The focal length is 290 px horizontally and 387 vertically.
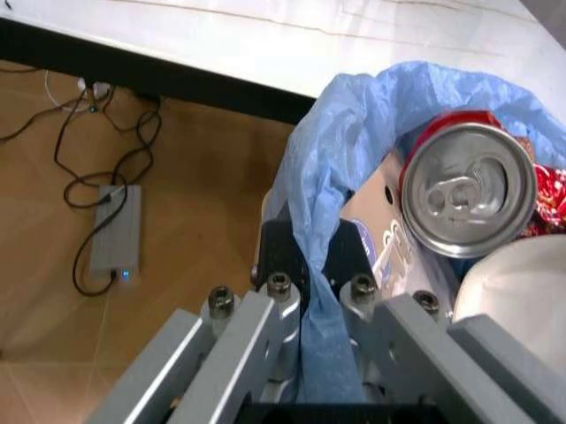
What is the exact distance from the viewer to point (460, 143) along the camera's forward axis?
12.3 centimetres

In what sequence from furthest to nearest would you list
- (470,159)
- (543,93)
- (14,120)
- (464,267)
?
1. (14,120)
2. (543,93)
3. (464,267)
4. (470,159)

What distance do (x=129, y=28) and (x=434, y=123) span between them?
0.888ft

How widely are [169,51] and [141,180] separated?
36.41 inches

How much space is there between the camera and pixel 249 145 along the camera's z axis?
52.35 inches

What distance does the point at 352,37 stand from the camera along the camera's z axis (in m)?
0.379

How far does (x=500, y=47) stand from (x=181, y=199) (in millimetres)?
997

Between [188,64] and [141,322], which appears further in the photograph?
[141,322]

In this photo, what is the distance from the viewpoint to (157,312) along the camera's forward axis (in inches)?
34.99

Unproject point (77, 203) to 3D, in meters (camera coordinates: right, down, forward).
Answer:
(-0.702, -0.024, 0.973)

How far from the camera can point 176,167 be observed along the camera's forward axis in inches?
45.59

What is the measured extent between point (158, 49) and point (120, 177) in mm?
941

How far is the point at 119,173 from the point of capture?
1073 mm

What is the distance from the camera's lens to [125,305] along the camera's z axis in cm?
87.2

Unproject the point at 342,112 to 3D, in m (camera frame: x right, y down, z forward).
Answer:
(0.026, -0.031, 0.118)

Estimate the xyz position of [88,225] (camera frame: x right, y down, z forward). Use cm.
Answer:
(-64.6, 3.3, 94.9)

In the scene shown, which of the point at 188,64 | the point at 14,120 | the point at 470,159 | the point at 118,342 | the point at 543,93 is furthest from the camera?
the point at 14,120

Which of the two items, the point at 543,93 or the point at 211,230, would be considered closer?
the point at 543,93

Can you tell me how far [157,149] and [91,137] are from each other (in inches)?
9.72

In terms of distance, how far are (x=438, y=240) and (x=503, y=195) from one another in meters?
0.030

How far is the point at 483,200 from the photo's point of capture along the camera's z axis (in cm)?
12.8

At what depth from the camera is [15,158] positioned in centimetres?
98.6
